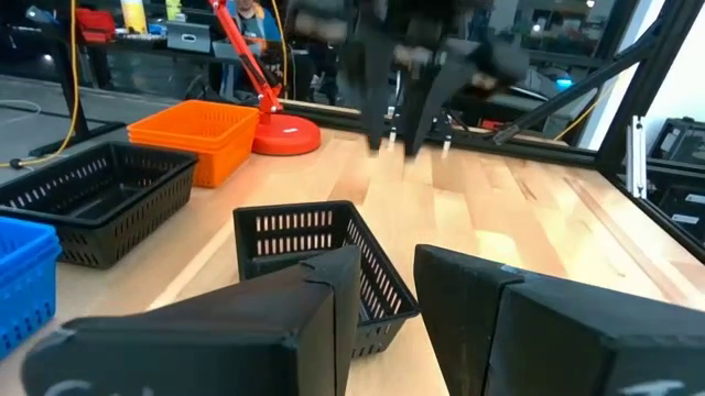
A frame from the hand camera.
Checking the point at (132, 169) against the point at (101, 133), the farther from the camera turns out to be the point at (101, 133).
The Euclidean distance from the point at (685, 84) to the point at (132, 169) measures 357.9 cm.
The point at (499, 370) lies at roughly 5.9 cm from the camera.
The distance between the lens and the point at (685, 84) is 261.3 cm.
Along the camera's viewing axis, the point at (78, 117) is 222.2 cm out.
